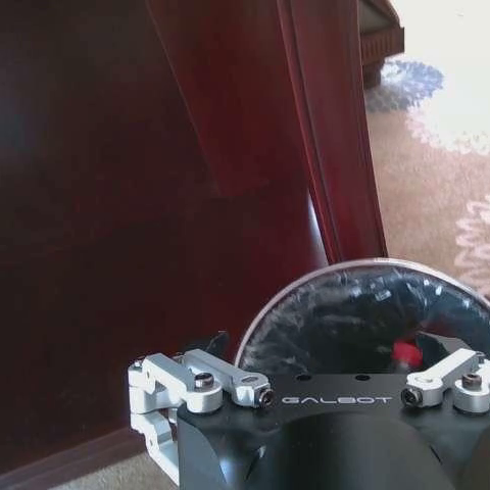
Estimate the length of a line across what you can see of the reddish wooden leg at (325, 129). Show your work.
Real size ≈ 6.8 cm
Endpoints: (301, 132), (367, 124)
Apparent size = √((367 − 301)² + (132 − 124)²) = 66 px
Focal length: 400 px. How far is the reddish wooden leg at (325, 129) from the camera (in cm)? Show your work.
Depth = focal length × real size / apparent size = 400 × 6.8 / 66 = 41.2 cm
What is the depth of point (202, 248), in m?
0.733
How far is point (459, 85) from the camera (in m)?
1.210
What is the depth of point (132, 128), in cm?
68.7
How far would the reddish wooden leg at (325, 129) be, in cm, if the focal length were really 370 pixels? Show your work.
Depth = focal length × real size / apparent size = 370 × 6.8 / 66 = 38.1 cm
